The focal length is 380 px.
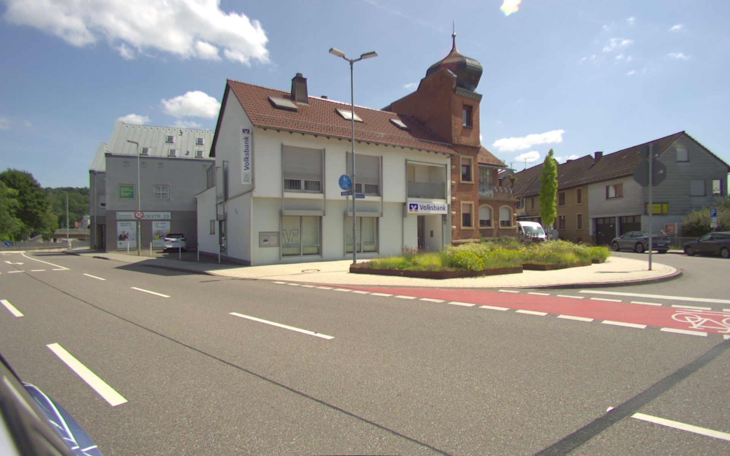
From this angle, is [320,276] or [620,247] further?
[620,247]

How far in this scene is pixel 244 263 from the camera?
1765 cm

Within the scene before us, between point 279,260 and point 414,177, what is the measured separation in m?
10.4

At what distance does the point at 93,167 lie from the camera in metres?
42.8

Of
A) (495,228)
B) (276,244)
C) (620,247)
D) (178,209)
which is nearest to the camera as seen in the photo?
(276,244)

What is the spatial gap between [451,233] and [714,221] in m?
19.9

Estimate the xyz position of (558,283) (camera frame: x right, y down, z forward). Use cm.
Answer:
(521, 145, 992)

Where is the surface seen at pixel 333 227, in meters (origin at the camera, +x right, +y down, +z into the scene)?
(-1.30, 0.02, 19.05)

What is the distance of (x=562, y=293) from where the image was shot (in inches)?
349

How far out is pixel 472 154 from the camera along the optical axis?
24.1 metres

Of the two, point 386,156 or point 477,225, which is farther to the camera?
point 477,225

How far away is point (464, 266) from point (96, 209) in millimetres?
44576

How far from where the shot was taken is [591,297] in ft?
27.0

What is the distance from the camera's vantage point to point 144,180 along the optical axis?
3449 centimetres

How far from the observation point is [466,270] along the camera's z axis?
37.9 ft

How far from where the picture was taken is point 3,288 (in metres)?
11.7

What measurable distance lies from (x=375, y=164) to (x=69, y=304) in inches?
577

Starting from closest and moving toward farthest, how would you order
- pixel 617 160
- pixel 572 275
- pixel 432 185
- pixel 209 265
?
pixel 572 275 < pixel 209 265 < pixel 432 185 < pixel 617 160

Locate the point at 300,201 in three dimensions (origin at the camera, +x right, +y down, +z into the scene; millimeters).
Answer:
(-2819, -1168, 18162)

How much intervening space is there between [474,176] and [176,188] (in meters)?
26.9

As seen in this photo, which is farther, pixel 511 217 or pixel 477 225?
pixel 511 217

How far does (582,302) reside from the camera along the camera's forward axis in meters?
7.59

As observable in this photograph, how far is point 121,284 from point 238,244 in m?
6.31
